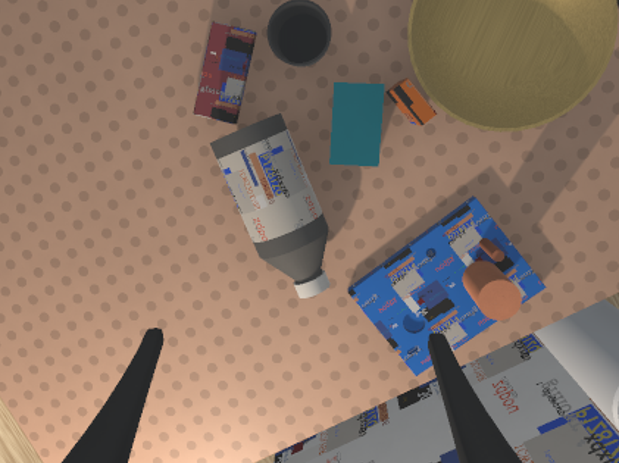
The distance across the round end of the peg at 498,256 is 0.010m.
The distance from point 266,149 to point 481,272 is 0.208m.
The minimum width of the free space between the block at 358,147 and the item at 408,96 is 0.004m.
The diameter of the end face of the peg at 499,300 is 0.034m.
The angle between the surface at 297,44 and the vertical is 90 degrees.
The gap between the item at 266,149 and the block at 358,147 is 0.022m.
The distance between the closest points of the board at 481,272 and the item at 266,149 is 0.026m.
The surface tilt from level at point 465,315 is 0 degrees.
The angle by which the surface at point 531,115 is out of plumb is 33 degrees.
